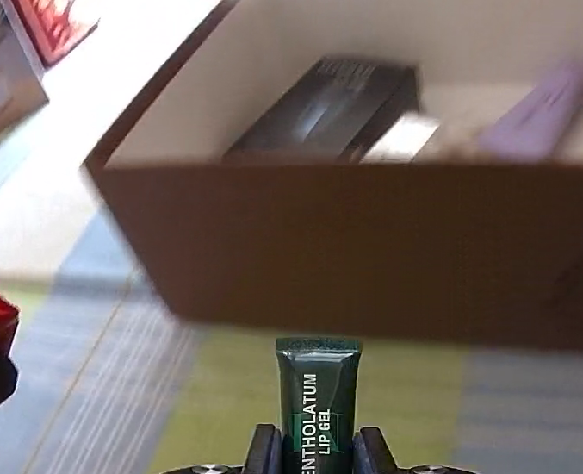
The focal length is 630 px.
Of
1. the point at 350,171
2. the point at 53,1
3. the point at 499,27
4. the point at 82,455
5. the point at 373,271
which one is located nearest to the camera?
the point at 350,171

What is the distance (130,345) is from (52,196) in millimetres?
210

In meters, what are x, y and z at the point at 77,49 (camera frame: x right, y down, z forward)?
(-0.276, -0.244, 0.777)

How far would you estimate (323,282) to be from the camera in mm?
306

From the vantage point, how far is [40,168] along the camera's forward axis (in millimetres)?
569

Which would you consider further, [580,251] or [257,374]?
[257,374]

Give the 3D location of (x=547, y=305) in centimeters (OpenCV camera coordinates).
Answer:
(11.3, 2.9, 26.9)

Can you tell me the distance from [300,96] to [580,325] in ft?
0.813

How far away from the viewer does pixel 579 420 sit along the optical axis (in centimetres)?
26.4

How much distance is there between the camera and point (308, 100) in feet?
1.407

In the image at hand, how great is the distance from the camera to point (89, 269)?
0.439 metres

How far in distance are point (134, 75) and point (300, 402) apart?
1.933 feet

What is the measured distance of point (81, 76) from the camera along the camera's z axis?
70.2cm

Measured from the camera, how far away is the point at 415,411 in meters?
0.294

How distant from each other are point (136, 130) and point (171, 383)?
13.9 cm

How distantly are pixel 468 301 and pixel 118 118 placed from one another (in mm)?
199

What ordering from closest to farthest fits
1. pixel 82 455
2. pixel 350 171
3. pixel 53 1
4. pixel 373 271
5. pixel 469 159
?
pixel 469 159, pixel 350 171, pixel 373 271, pixel 82 455, pixel 53 1

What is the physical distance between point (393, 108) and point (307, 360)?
305 millimetres

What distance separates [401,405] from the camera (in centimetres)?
29.9

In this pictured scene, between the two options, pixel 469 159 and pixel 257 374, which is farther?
pixel 257 374

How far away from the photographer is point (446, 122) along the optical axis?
44.5cm

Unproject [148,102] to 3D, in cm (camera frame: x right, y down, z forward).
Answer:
(-8.0, -7.6, 35.2)

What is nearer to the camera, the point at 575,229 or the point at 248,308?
the point at 575,229
